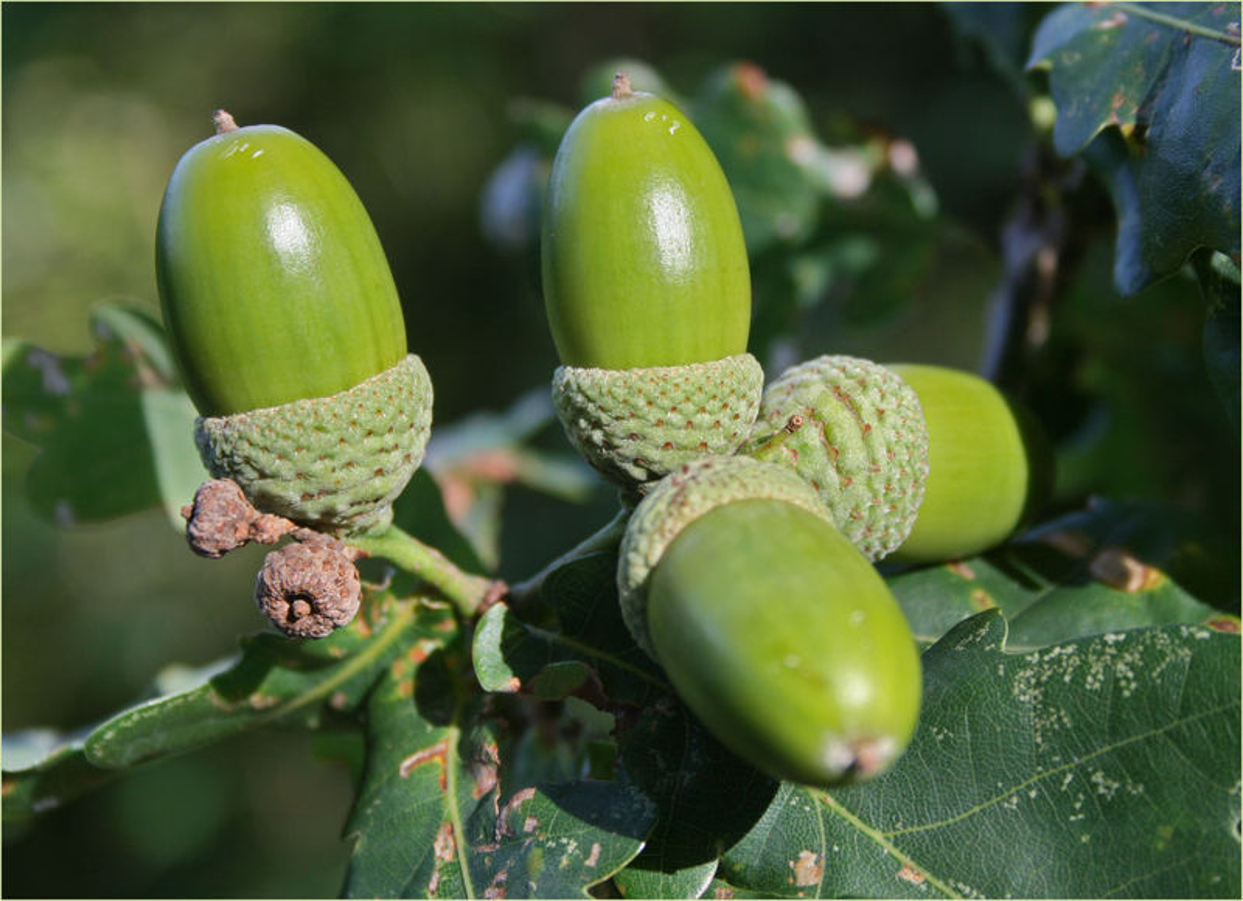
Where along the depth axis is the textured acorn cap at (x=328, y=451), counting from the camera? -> 12.4 centimeters
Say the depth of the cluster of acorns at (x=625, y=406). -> 12.7 centimeters
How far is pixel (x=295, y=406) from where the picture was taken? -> 12.4 centimeters
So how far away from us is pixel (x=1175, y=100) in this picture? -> 13.9 centimeters
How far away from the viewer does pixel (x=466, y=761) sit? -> 13.8 centimeters
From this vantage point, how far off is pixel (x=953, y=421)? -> 14.1 centimeters
